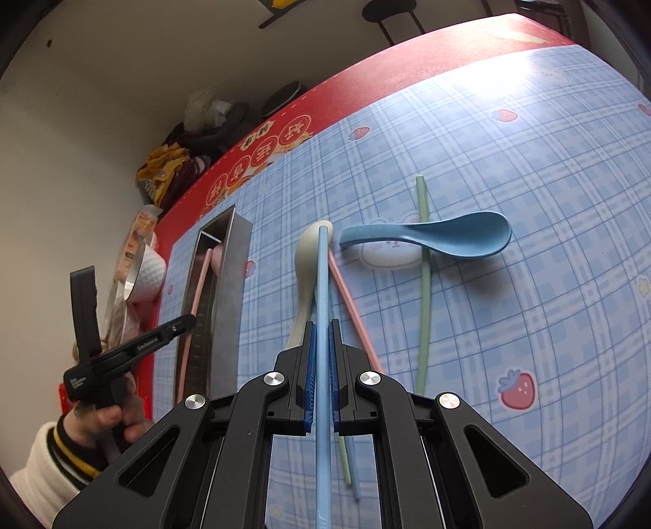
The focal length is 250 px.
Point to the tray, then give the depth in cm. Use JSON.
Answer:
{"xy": [232, 293], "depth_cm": 27.7}

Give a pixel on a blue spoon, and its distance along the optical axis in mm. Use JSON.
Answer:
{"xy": [448, 236], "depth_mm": 163}

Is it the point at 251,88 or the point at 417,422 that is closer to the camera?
the point at 417,422

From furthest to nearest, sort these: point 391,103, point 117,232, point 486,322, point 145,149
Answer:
point 145,149
point 117,232
point 391,103
point 486,322

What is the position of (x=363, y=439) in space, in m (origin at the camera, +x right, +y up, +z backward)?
(0.031, -0.125, -0.153)

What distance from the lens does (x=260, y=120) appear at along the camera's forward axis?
42.63 inches

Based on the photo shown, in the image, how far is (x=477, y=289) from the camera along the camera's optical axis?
0.485 ft

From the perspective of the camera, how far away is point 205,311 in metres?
0.304

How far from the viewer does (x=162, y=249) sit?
593 millimetres

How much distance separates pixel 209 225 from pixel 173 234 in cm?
32.1

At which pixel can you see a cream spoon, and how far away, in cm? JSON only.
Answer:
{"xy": [305, 261], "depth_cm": 22.8}

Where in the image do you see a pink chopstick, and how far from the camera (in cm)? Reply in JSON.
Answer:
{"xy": [350, 305], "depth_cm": 19.6}

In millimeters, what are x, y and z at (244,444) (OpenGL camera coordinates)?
(-20, -44, -51)

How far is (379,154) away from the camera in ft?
0.812

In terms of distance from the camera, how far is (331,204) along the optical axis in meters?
0.261

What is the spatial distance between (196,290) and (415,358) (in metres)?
0.280

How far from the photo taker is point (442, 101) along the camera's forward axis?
0.726ft

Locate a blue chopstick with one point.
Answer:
(322,285)

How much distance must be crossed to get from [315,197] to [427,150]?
135 millimetres

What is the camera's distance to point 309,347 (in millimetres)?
99

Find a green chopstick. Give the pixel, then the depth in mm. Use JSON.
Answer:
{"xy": [423, 285], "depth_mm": 172}

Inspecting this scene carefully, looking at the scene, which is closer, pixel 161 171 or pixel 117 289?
pixel 117 289

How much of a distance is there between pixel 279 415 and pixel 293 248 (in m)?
0.215
